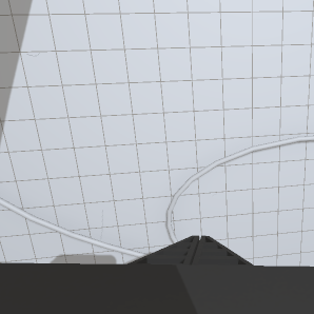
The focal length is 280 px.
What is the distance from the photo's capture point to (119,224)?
7.76 inches

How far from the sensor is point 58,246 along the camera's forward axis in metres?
0.205

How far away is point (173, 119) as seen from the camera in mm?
174

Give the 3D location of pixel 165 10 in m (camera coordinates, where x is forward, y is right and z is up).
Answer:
(0.157, 0.006, 0.080)

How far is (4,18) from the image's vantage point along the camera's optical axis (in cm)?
16.8

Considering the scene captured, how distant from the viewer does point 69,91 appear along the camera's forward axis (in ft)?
0.575

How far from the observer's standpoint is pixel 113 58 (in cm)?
16.8

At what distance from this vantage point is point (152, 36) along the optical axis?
16.2 cm

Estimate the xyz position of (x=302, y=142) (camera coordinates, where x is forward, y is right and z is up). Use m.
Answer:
(0.170, 0.095, 0.009)

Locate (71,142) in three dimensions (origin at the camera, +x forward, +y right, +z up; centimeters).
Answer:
(18.4, -4.8, 0.9)

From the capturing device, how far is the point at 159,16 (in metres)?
0.159

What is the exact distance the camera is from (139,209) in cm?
19.3
